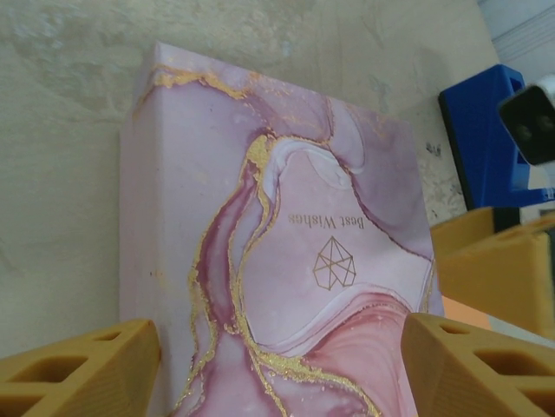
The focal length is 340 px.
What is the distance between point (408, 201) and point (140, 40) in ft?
0.569

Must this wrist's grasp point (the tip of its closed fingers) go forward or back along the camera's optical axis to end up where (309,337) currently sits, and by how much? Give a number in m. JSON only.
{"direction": "forward", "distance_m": 0.028}

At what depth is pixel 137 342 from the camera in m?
0.082

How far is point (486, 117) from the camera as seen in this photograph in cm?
34.9

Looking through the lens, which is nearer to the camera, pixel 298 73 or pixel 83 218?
pixel 83 218

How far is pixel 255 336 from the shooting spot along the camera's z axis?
0.360ft

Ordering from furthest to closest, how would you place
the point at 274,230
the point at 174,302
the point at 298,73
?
the point at 298,73 → the point at 274,230 → the point at 174,302

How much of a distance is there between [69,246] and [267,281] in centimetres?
9.2

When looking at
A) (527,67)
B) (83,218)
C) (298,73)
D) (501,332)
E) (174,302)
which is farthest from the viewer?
(527,67)

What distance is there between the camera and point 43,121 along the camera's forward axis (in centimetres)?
15.2

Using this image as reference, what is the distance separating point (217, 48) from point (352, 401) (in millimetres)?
209

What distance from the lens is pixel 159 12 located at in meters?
0.199

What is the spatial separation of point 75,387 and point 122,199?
10.2 centimetres

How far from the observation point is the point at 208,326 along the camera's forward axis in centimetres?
10.2

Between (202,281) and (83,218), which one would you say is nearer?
(202,281)

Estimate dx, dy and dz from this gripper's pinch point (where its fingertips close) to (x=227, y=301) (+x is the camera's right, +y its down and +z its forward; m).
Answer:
(-0.015, -0.004, 0.013)

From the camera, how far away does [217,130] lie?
0.396ft

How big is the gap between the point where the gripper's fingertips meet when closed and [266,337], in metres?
0.021

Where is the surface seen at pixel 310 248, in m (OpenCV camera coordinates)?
(0.015, 0.017, 0.133)

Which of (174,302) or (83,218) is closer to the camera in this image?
(174,302)

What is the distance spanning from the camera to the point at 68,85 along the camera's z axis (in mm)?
161

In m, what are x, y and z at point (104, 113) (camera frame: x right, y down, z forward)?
(-0.085, -0.046, 0.168)

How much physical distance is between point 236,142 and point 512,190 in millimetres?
330

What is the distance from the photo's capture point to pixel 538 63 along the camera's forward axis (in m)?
0.563

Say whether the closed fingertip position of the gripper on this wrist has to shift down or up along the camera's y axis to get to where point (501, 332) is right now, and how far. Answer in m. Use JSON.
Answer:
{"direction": "down", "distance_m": 0.095}

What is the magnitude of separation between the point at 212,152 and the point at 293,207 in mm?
38

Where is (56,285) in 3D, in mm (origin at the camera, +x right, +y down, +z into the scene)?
(-91, 33, 141)
